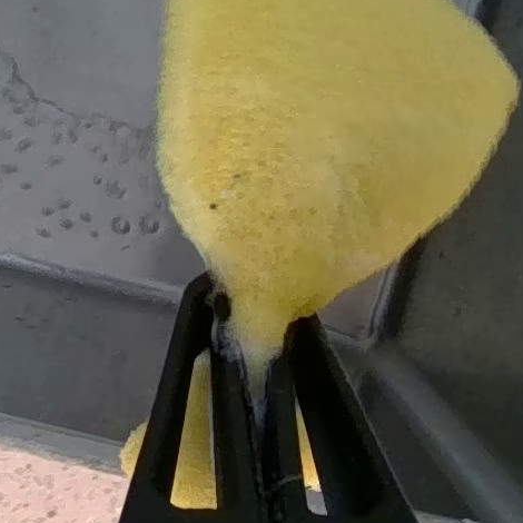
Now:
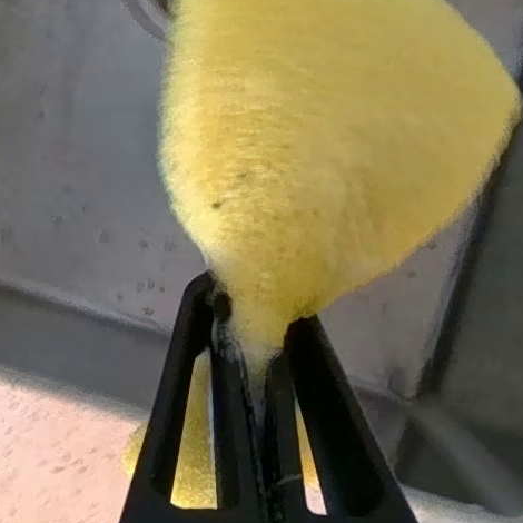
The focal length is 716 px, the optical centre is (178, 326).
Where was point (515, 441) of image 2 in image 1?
[511, 425]
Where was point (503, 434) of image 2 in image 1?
[493, 412]
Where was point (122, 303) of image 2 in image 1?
[20, 243]
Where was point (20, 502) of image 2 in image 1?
out of view
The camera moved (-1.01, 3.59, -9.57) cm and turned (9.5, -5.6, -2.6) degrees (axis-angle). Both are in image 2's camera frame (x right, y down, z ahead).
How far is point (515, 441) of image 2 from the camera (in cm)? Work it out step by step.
Same point in image 1: (511, 425)
Lens distortion: small
Corrected for the turn = (511, 425) rotated by (-9.5, 5.6, 2.6) degrees = (608, 577)
Parallax in y = 577 - 441 = 136 px
Pixels from centre = 577 - 326 = 251 px
Depth = (focal length × move down - pixels from centre × move ahead) / parallax = (716 × 3.59 - 251 × (-9.57)) / 136 = (2570.44 - (-2402.07)) / 136 = 4972.51 / 136 = 36.6 cm
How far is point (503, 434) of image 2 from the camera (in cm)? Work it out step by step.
Same point in image 1: (493, 412)
Lens distortion: small
Corrected for the turn = (493, 412) rotated by (-9.5, 5.6, 2.6) degrees = (587, 561)
Parallax in y = 561 - 434 = 127 px
Pixels from centre = 561 - 326 = 235 px
Depth = (focal length × move down - pixels from centre × move ahead) / parallax = (716 × 3.59 - 235 × (-9.57)) / 127 = (2570.44 - (-2248.95)) / 127 = 4819.39 / 127 = 37.9 cm
